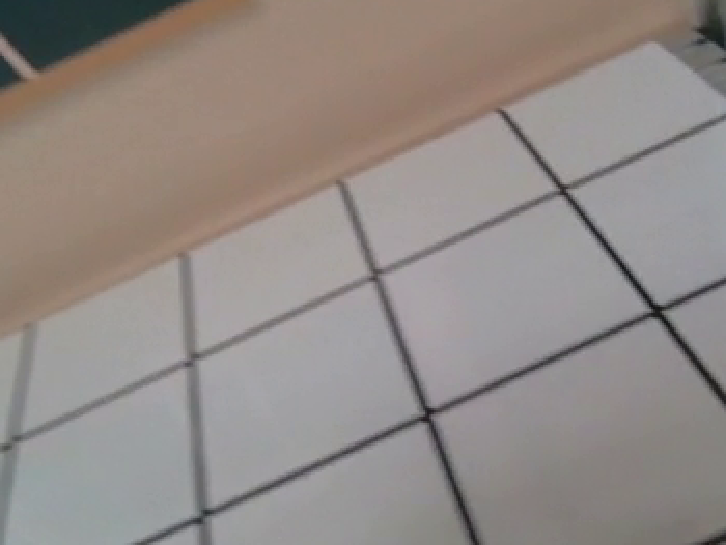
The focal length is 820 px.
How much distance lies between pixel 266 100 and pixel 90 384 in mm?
185

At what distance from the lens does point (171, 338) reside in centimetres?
43.3

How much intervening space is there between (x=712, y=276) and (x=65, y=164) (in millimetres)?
352

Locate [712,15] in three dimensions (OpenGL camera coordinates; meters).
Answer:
(0.210, 0.155, -0.492)

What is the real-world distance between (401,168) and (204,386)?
167mm

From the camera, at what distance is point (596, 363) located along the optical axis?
0.309m

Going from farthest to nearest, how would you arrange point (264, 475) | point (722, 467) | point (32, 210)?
point (32, 210) > point (264, 475) > point (722, 467)

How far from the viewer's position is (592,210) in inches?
14.89

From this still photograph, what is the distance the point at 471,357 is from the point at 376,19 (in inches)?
8.87

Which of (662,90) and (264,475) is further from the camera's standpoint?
(662,90)

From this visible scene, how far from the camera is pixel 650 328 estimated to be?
312 millimetres

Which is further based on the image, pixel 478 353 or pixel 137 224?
pixel 137 224

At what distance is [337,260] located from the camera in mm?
427

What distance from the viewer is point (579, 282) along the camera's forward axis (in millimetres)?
346

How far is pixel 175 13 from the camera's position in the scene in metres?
0.454

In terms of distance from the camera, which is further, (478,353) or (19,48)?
(19,48)

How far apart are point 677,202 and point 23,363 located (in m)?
0.355

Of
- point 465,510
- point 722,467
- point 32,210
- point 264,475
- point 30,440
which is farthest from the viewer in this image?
point 32,210

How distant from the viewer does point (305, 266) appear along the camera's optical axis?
434 millimetres

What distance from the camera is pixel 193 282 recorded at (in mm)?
464

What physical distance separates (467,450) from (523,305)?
3.01 inches

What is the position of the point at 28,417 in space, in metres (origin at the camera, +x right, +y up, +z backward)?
(-0.171, -0.075, -0.430)

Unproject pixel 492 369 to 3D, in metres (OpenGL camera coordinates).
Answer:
(0.053, -0.040, -0.328)
